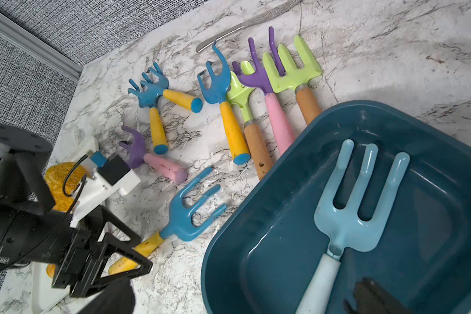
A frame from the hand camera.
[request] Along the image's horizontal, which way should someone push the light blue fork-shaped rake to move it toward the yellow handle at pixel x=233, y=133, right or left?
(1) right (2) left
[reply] (2) left
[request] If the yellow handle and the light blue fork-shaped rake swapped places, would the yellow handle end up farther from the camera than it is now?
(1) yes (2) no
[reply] (2) no
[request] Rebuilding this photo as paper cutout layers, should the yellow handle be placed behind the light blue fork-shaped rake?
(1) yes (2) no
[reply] (1) yes
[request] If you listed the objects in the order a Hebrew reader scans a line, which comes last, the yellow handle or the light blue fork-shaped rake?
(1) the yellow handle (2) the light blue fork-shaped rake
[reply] (1) the yellow handle
